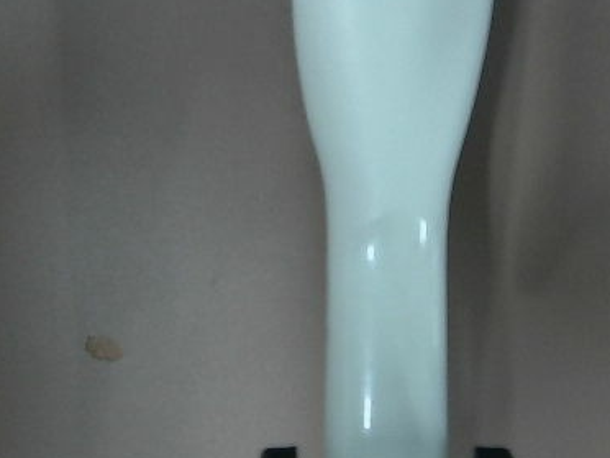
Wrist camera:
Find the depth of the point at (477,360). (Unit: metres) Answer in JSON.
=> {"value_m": 0.219}
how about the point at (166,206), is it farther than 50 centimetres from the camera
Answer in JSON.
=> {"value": false}
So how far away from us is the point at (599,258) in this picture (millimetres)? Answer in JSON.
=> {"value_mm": 212}
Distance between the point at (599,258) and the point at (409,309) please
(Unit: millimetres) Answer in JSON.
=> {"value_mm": 93}
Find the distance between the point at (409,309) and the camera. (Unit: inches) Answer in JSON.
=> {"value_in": 5.7}
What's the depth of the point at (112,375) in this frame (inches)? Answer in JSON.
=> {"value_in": 8.5}
